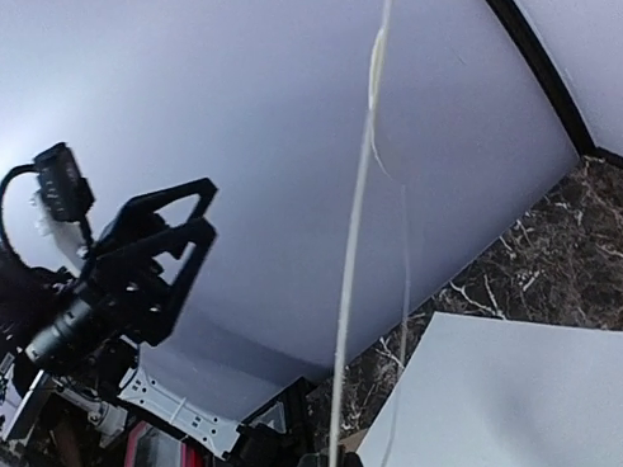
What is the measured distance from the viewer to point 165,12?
1.811ft

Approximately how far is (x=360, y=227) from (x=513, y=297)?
0.904 ft

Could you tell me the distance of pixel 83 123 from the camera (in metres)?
0.598

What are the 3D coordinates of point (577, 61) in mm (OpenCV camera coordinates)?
(405, -269, 546)

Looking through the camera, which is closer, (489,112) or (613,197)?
(613,197)

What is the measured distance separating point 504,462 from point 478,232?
0.431m

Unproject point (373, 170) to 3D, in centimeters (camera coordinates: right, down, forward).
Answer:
(10.0, -10.1, 69.1)

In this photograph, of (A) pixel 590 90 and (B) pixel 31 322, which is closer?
(B) pixel 31 322

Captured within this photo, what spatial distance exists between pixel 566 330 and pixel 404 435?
0.275 meters

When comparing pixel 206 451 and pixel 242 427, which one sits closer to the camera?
pixel 242 427

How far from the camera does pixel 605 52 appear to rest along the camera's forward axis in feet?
1.524

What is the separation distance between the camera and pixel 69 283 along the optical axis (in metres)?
0.305

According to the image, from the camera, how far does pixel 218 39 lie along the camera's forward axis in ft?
1.905

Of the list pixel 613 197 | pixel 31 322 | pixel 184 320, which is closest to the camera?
pixel 31 322

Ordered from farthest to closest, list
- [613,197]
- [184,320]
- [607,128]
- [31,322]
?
[184,320] > [607,128] > [613,197] > [31,322]

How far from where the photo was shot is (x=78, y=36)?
544 millimetres

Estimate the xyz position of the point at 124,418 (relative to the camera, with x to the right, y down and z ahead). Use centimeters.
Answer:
(-64.2, 62.2, 130.0)

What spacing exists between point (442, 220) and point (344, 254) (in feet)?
0.598

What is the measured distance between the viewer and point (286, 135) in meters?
0.652

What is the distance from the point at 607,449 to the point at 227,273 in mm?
620

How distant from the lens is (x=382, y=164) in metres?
0.690

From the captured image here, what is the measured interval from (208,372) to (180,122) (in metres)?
0.478

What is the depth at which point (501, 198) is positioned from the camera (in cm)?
73.5
